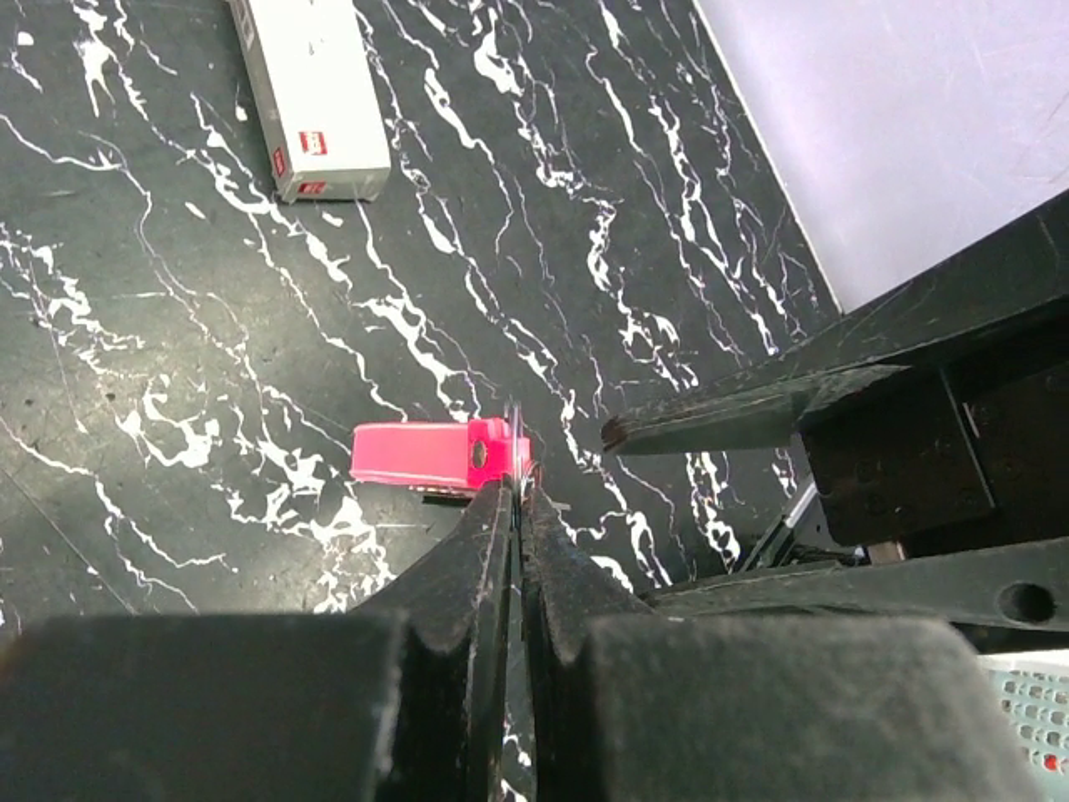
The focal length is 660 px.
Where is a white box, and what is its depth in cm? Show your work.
Pixel: (303, 45)
Edges: (257, 111), (370, 83)
Size in the image = √((370 − 257)² + (111 − 83)²) = 116 px
Real size ≈ 5.9 cm
Depth = focal length × real size / size in the image = 660 × 5.9 / 116 = 33.6 cm
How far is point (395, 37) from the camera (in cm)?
39.0
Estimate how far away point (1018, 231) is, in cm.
14.6
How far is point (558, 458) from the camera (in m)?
0.429
